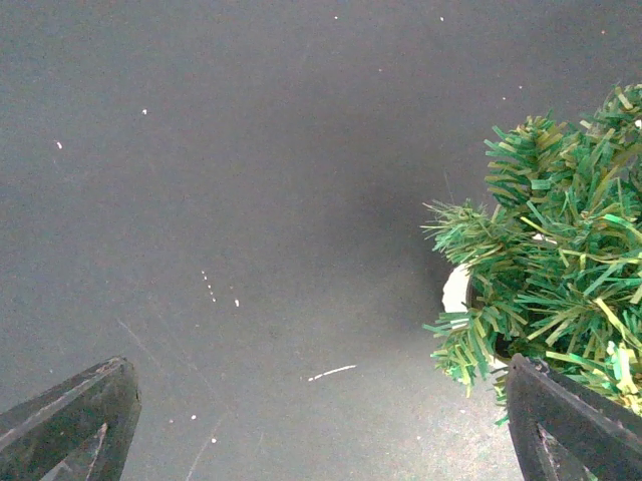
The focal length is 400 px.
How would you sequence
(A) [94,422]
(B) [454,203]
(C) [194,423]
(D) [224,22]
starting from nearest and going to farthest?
(A) [94,422] < (C) [194,423] < (B) [454,203] < (D) [224,22]

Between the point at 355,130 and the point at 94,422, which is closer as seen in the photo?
the point at 94,422

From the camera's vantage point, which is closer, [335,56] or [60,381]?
[60,381]

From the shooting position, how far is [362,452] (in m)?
0.326

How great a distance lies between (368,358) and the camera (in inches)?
13.34

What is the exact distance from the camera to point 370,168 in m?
0.367

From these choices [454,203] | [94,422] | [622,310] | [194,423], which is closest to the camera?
[94,422]

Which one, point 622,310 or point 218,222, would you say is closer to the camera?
point 622,310

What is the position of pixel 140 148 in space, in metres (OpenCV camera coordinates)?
(-0.171, -0.089, 0.369)

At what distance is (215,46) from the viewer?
1.269 ft

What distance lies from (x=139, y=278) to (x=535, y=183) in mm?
318

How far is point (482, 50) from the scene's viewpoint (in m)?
0.387

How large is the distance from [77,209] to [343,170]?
248 millimetres

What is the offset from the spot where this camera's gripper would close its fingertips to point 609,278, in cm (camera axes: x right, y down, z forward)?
(9.1, -2.2, 2.9)

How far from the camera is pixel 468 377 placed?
0.183 metres

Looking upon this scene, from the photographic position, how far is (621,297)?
12.0 centimetres

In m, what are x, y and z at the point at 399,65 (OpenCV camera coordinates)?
(0.076, -0.174, 0.384)

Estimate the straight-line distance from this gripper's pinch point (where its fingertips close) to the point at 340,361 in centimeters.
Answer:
25.3

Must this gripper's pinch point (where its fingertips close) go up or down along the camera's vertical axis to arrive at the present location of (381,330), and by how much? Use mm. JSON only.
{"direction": "down", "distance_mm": 43}

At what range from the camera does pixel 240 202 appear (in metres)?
0.361

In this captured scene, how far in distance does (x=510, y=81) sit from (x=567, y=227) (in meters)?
0.303

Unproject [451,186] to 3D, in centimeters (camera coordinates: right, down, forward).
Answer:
(12.0, -5.2, 36.4)

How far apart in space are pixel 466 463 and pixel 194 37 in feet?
1.527

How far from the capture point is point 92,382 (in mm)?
77

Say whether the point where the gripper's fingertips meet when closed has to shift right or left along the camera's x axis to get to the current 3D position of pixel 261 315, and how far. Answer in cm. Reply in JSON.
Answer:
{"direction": "left", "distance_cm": 5.4}

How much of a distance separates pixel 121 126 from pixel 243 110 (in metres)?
0.117

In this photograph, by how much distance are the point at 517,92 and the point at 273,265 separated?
288 mm
